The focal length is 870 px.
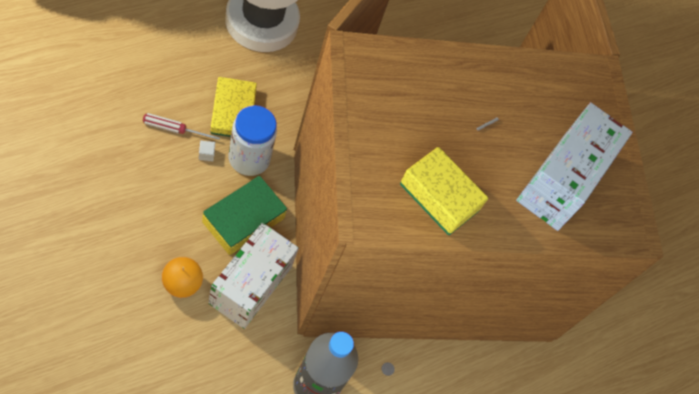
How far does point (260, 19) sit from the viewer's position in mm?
1525

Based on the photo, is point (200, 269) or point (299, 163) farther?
point (299, 163)

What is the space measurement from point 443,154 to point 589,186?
18.0 centimetres

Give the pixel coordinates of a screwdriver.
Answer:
(169, 125)

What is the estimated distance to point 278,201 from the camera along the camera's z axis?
1.393 meters

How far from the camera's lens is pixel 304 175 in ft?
4.439

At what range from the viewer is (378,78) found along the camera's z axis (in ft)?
3.813

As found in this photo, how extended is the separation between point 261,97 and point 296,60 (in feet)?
0.351

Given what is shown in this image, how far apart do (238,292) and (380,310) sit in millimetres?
207

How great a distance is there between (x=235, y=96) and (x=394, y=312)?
48.0cm

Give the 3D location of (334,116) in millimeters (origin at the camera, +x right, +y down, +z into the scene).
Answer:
(-20, -104, 1120)

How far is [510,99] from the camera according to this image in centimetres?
119.0

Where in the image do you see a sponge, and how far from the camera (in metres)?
(230,104), 1.473 metres

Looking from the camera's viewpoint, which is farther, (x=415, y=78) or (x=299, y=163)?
(x=299, y=163)

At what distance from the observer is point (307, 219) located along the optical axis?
1292 mm

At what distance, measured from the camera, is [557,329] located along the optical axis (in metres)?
1.360

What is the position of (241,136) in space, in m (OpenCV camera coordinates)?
(-0.168, -0.093, 1.352)

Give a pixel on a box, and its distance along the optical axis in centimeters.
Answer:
(574, 166), 105.9 centimeters

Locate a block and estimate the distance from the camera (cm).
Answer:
(206,150), 142.3 cm

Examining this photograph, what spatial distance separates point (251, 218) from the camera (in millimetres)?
1369
